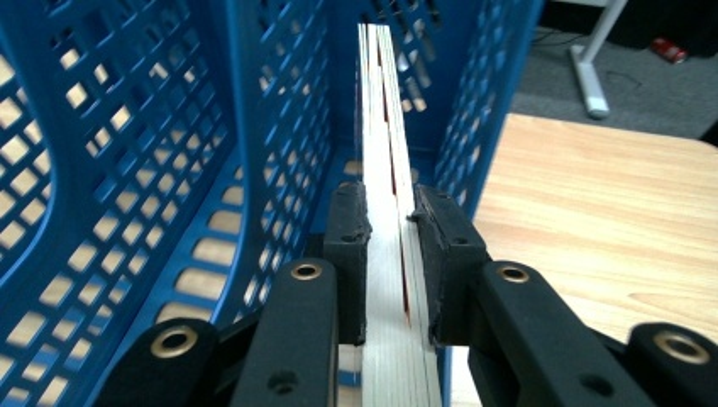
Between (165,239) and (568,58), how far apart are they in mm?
1753

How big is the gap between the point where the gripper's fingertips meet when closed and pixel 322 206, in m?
0.156

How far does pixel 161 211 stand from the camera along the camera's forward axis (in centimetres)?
22.2

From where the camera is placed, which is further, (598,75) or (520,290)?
(598,75)

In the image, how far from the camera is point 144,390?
4.9 cm

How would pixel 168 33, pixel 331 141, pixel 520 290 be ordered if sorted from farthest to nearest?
pixel 331 141, pixel 168 33, pixel 520 290

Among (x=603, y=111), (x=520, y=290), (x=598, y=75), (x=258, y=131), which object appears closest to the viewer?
(x=520, y=290)

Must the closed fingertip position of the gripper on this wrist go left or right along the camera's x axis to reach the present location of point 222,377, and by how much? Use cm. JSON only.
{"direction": "left", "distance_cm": 3.2}

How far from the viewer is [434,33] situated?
21.3 cm

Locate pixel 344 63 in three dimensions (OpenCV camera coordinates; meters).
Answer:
(-0.009, -0.091, 0.239)

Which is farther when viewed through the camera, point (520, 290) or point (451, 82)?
point (451, 82)

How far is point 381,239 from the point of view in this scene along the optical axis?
0.098 metres

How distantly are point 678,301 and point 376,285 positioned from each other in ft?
0.819

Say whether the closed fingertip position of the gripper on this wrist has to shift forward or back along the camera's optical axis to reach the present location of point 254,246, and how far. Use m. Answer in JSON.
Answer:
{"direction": "forward", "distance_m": 0.042}

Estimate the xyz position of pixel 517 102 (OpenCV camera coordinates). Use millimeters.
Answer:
(576, -364, 1330)

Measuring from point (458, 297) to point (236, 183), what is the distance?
233 millimetres

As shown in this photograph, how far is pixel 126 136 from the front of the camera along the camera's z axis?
182mm

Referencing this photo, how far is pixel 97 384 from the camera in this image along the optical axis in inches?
7.66

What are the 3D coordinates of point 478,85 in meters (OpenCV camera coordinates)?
(0.051, -0.050, 0.155)

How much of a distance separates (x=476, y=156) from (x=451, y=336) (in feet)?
0.228

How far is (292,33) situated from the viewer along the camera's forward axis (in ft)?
0.515

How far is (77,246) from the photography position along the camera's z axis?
165 millimetres

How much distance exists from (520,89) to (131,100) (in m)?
1.449

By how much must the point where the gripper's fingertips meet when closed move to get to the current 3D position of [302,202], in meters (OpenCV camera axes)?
(-0.043, -0.007, 0.110)

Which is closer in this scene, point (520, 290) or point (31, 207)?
point (520, 290)

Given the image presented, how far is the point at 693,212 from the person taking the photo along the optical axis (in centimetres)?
27.7

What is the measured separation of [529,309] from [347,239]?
36 millimetres
